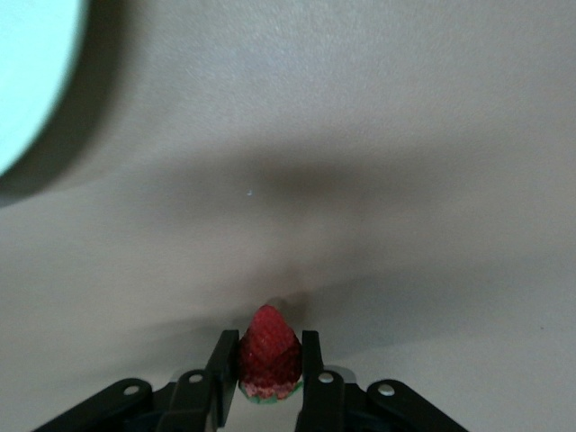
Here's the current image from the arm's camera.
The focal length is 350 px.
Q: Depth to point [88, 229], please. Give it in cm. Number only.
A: 15
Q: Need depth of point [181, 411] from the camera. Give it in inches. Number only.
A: 4
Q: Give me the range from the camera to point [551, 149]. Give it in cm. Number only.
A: 13
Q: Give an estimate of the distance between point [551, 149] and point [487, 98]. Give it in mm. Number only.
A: 33
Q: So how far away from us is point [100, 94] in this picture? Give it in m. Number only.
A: 0.13
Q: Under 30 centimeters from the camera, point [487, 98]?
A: Yes.
